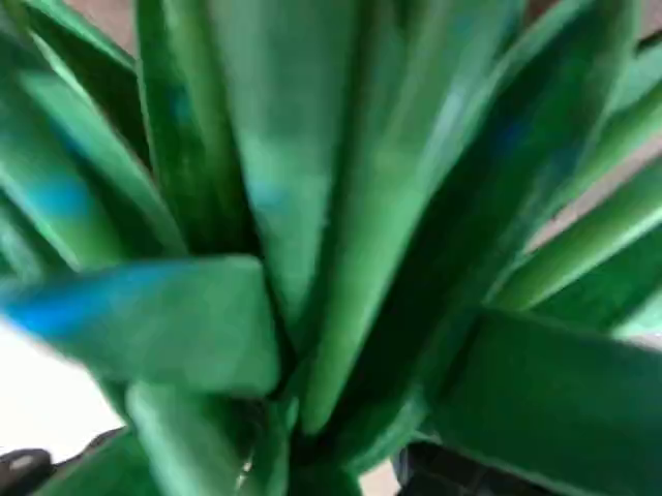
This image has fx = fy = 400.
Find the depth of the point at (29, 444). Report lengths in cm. It's about 28.8 cm away.
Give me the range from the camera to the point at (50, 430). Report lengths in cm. The point at (50, 430) sits about 26.4 cm away.
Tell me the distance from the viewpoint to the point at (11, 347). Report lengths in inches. That's 7.3 in.
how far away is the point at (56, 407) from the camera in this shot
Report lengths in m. Maybe 0.234 m.
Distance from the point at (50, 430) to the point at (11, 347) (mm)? About 115 mm.
